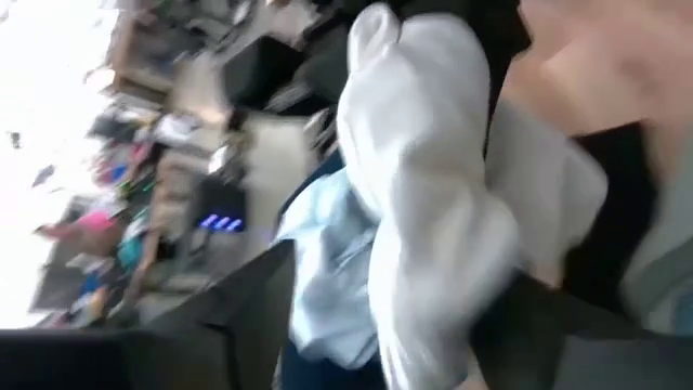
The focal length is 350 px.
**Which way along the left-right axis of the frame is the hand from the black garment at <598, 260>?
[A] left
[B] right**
[A] left

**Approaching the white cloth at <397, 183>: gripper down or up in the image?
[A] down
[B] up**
[B] up

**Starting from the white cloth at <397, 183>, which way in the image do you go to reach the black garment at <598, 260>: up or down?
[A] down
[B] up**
[A] down

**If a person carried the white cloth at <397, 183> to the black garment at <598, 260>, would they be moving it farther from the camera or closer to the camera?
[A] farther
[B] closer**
[A] farther

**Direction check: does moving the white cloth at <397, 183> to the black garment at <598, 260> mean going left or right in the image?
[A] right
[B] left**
[A] right

